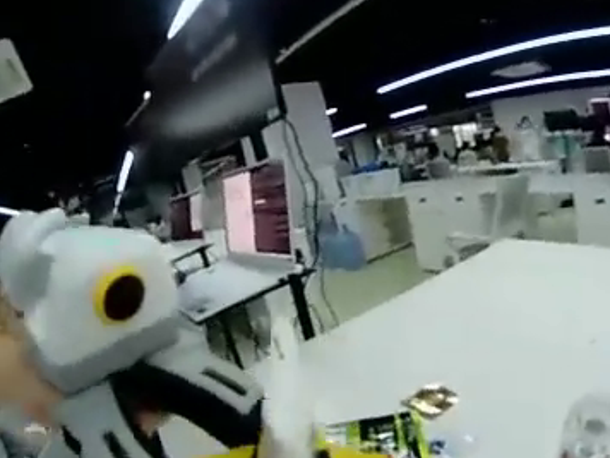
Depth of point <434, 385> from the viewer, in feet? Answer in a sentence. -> It's 1.5 ft away.
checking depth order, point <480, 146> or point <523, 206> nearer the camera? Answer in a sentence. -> Point <523, 206> is closer to the camera.
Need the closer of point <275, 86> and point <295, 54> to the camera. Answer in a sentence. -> The nearer one is point <275, 86>.
